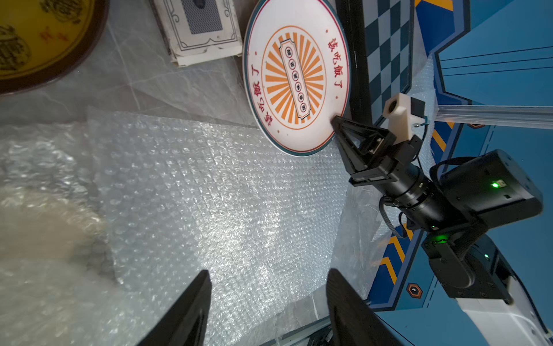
Prompt: Tell me whether the small white card near <200, 30> is left or right of the end effector. Use a full sentence.
Response: To line up with the small white card near <200, 30>, the gripper must shift left.

Prompt: In the wrist camera image, does the gripper need to move up or down to point straight at the small white card near <200, 30>? Use a full sentence.
Response: Pointing the TCP at the small white card near <200, 30> means moving it in the image up.

Prompt: Tell me how much farther the gripper must advance to line up with the small white card near <200, 30>. Use a full sentence.
Response: In the gripper's forward direction, the gap from the tips to the small white card near <200, 30> measures 12.3 cm.

